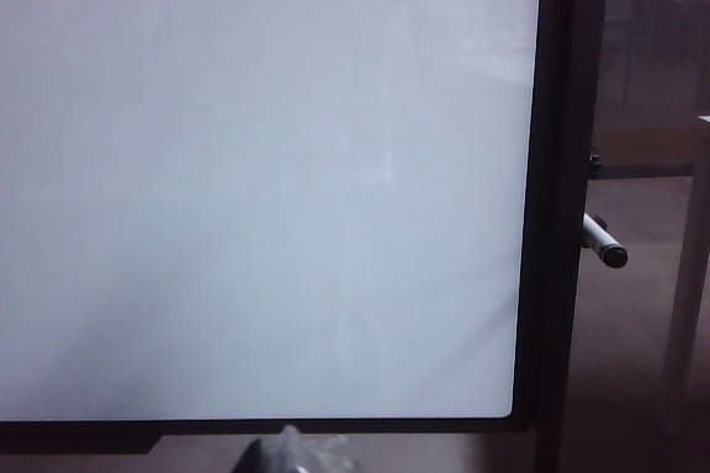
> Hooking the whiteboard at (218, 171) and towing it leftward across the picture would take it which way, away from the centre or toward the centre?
away from the centre
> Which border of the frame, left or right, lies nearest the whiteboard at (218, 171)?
left
